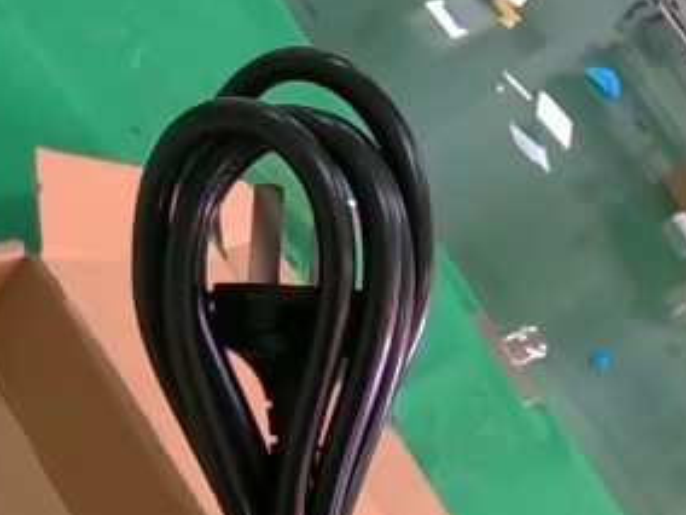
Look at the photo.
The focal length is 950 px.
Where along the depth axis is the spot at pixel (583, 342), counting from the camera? 307 cm
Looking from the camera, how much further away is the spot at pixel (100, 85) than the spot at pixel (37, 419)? 17 cm
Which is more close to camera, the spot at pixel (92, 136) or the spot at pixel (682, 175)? The spot at pixel (92, 136)
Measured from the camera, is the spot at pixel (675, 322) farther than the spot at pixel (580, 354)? Yep
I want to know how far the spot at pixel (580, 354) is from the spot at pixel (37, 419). 281 cm
